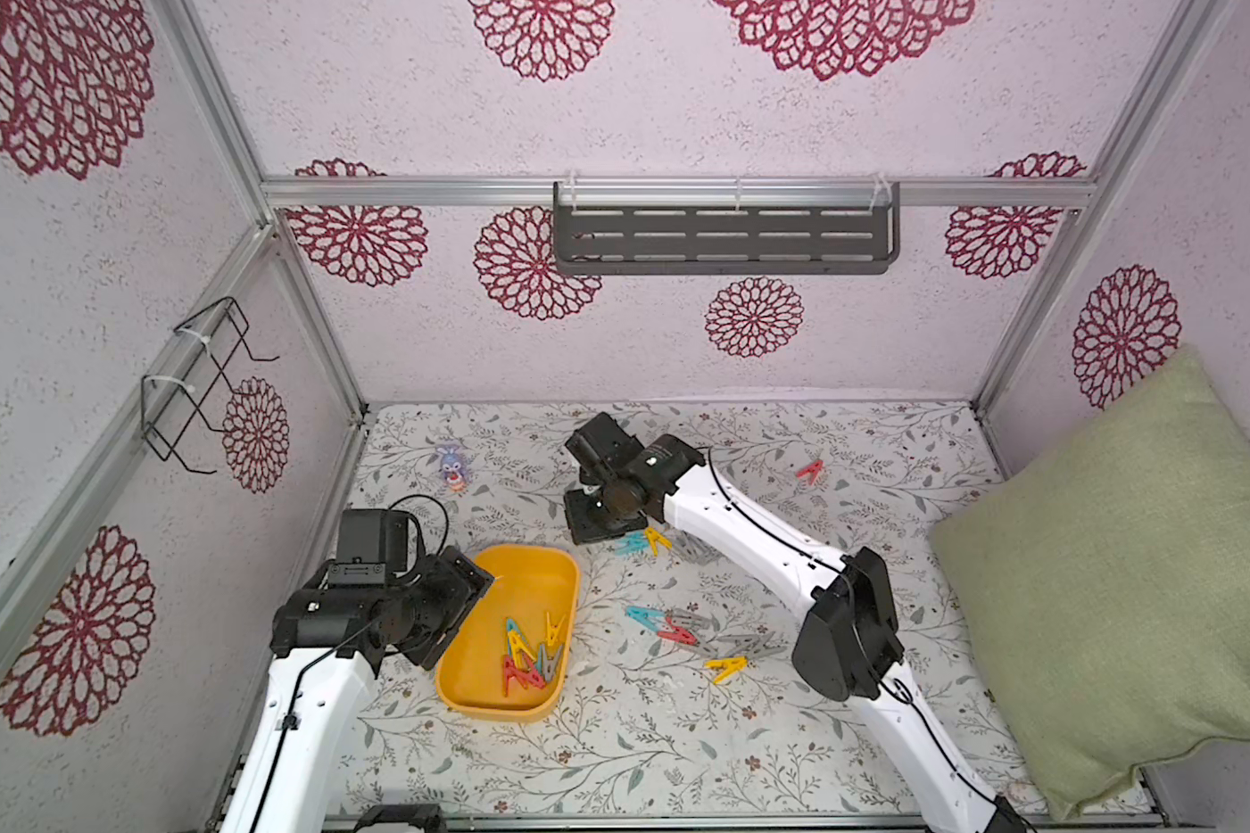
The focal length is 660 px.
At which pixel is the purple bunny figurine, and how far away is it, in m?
(451, 469), 1.099 m
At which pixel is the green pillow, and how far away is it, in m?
(1153, 574), 0.707 m
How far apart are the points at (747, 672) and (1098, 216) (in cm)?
83.1
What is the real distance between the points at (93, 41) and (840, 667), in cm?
96.0
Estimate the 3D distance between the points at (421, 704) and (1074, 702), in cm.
79.7
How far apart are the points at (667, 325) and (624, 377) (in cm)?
14.5
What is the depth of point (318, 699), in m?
0.47
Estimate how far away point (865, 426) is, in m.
1.21
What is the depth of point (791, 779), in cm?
82.4
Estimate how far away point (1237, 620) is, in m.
0.64
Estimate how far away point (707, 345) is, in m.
1.20
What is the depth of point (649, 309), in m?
1.13
